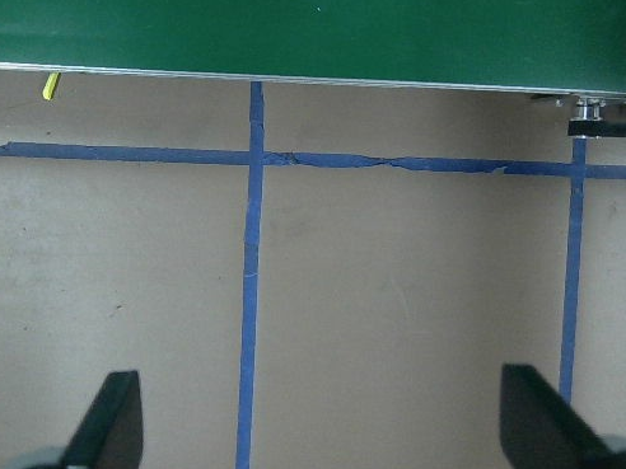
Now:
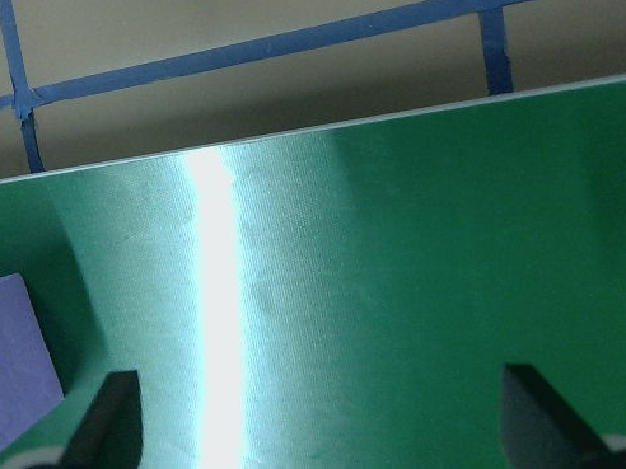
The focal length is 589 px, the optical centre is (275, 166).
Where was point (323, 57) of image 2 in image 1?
out of view
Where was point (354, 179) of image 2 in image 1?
out of view
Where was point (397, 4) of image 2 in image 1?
out of view
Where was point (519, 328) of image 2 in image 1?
out of view
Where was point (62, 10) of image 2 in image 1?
out of view
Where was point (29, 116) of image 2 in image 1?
out of view
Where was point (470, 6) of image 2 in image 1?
out of view
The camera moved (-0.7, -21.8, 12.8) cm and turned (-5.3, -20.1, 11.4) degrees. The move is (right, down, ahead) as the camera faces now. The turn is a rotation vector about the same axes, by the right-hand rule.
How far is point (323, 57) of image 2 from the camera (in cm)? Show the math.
Match in image 1: out of view, so can't triangulate
Depth by eye ≈ 27.4 cm
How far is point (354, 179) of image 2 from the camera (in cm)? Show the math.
Match in image 1: out of view, so can't triangulate
Depth by eye ≈ 20.6 cm
